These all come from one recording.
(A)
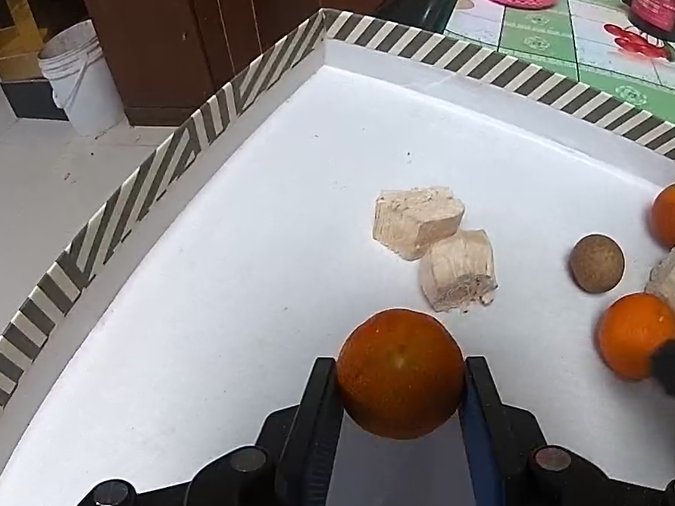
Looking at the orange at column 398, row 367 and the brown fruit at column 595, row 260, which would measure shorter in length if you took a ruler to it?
the brown fruit
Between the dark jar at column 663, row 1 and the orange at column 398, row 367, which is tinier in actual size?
the orange
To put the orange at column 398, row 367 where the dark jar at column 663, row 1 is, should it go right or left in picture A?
right
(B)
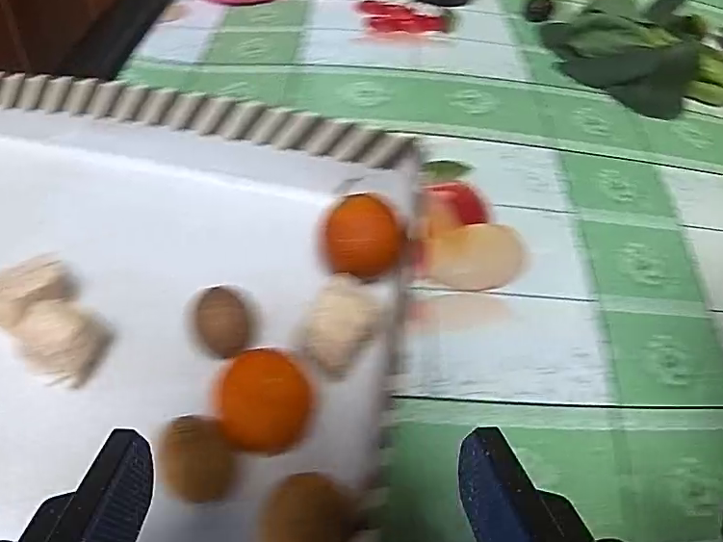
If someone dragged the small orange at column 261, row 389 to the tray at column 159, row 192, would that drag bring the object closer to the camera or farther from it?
farther
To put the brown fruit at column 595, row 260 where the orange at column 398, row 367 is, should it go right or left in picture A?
left
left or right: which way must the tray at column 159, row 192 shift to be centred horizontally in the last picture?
right
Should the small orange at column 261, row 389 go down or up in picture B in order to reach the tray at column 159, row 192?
up
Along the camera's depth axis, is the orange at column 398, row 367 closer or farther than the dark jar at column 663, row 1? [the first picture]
closer
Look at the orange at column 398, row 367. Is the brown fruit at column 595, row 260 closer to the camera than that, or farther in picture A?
farther
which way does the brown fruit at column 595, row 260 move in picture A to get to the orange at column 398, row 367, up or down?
down
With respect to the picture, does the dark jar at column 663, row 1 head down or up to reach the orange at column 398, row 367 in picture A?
down
